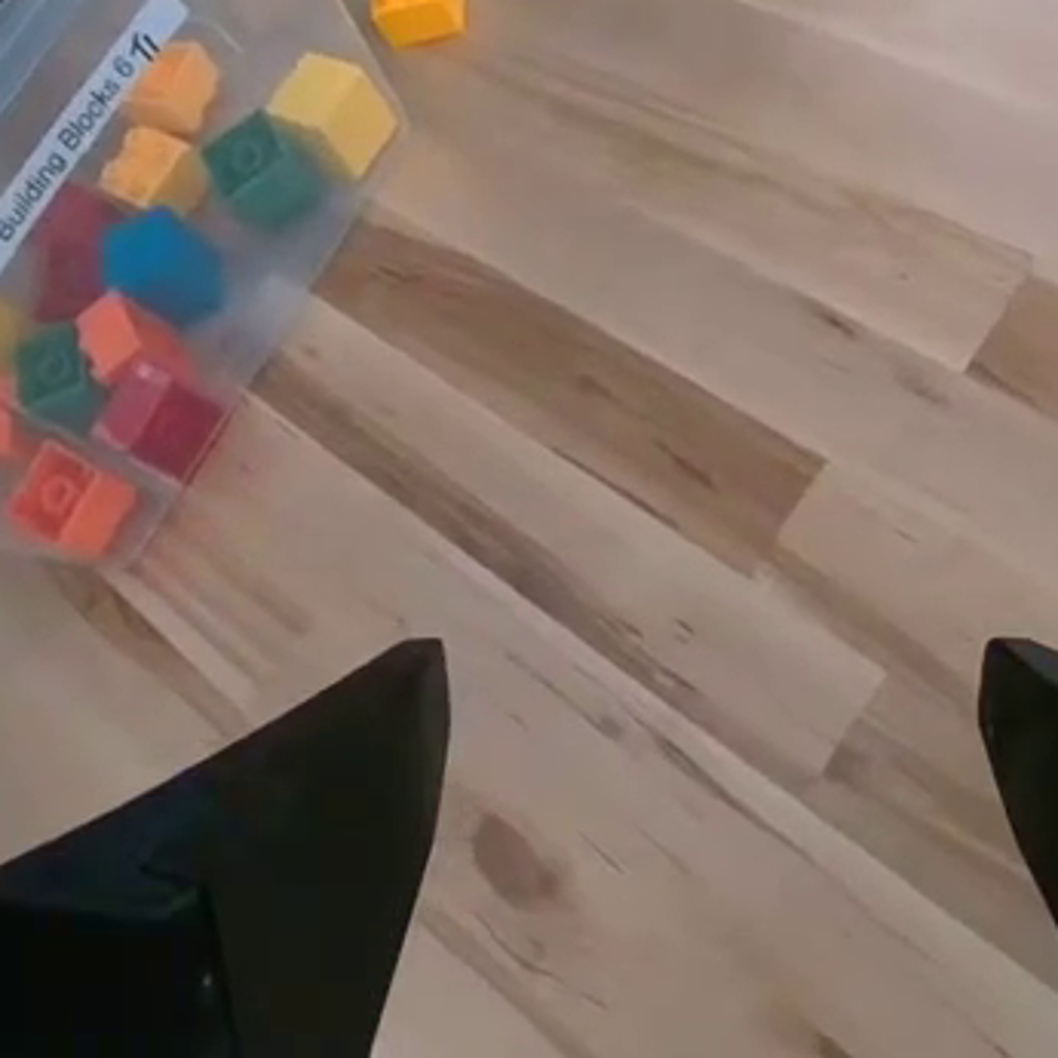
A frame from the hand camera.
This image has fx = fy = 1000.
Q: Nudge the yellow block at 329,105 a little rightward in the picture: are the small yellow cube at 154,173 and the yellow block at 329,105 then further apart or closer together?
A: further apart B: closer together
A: A
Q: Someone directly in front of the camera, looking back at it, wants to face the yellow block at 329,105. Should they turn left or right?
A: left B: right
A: B
